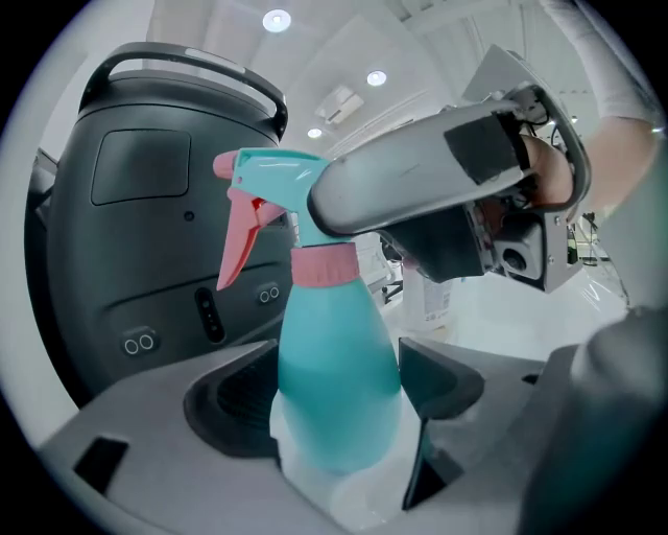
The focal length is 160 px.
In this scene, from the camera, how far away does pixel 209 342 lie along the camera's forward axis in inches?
7.57

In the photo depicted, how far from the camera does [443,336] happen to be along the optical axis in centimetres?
18.9

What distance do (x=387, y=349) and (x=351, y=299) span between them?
0.031 m

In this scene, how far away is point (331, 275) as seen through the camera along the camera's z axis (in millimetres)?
64

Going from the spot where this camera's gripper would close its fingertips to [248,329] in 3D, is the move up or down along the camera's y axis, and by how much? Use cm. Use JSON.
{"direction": "down", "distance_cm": 6.3}

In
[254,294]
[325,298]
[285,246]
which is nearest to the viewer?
[325,298]

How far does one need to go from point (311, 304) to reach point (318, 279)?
0.43 inches

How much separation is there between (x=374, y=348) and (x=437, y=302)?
0.184 metres

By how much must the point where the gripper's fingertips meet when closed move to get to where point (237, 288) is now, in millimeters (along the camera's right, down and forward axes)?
(-177, -13, 133)

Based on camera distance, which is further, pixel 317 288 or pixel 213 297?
pixel 213 297

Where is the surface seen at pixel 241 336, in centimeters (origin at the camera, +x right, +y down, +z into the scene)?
(-16.4, 12.5, 23.7)

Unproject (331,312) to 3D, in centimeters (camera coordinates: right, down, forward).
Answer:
(-0.2, 1.9, 6.2)

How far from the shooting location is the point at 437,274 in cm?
9.8

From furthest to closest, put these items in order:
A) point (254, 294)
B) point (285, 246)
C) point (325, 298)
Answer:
1. point (285, 246)
2. point (254, 294)
3. point (325, 298)

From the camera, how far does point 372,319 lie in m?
0.066

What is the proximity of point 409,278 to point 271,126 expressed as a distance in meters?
0.482

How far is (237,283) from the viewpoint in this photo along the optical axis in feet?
0.799

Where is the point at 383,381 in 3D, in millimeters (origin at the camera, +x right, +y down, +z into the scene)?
(22, 54, 61)

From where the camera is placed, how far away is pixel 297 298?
0.219 ft

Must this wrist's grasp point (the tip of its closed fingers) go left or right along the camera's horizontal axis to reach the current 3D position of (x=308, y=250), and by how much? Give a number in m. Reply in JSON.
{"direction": "left", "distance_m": 0.019}

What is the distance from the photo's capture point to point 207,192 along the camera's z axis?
0.199 metres

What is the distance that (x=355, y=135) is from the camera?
470.6 cm

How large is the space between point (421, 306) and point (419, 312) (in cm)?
1.0

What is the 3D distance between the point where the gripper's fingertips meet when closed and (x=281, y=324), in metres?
0.245

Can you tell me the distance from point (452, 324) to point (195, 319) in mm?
393

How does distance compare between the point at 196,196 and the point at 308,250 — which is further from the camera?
the point at 196,196

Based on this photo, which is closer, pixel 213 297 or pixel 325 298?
pixel 325 298
